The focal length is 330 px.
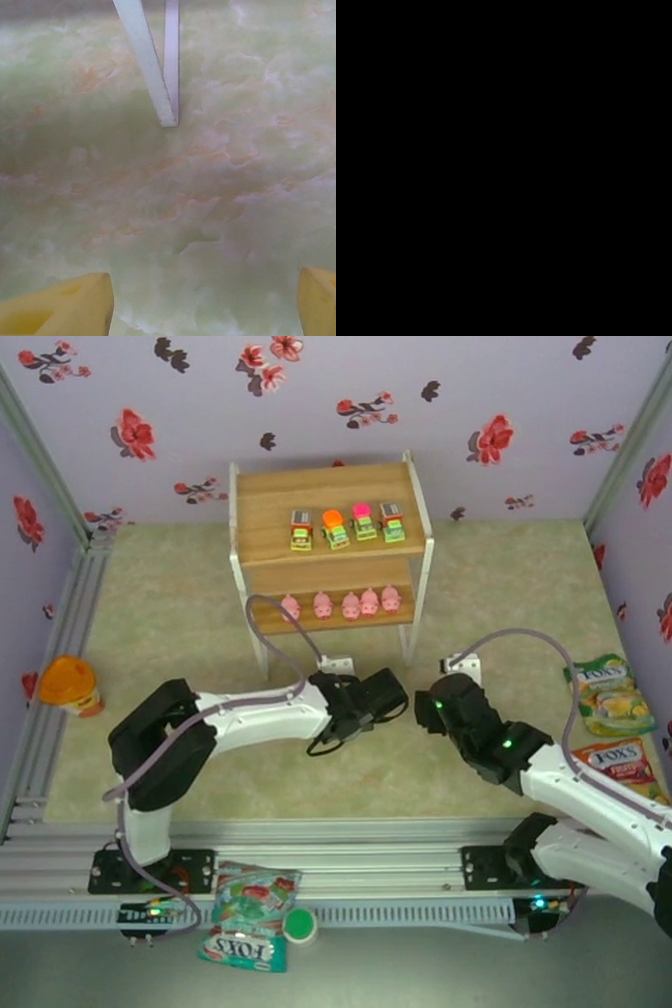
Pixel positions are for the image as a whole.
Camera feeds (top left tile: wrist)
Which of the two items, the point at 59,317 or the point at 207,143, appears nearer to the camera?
the point at 59,317

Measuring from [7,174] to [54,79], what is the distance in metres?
0.088

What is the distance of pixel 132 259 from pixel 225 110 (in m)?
0.124

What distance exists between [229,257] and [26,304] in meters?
0.146

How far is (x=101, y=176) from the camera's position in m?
0.239

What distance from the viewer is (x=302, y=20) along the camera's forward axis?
0.267 metres

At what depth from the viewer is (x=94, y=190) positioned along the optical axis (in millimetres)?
235

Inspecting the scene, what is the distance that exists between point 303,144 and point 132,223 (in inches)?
5.07

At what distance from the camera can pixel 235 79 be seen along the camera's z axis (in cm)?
25.3

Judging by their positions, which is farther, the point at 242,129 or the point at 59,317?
the point at 242,129

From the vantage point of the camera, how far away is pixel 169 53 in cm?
27.2

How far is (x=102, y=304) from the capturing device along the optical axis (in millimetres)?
89

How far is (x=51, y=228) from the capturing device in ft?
0.753

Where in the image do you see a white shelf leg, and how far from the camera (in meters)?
(138, 39), 0.163 meters

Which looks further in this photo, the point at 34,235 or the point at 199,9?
the point at 199,9

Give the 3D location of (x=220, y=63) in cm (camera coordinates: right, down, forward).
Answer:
(4.3, -8.5, 26.2)

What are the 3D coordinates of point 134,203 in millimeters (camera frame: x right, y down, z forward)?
(-22, 24, 226)

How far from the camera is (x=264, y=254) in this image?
0.652 feet
